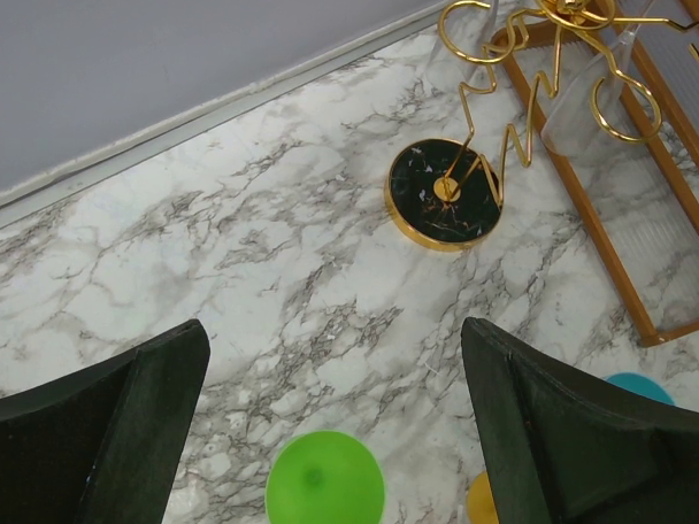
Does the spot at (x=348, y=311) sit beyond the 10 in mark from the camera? Yes.
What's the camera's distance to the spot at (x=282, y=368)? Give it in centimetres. 48.7
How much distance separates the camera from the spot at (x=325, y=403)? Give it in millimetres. 480
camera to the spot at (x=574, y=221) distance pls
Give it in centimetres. 61.2
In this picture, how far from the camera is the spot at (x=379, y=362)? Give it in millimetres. 504
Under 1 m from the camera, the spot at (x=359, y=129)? Yes.
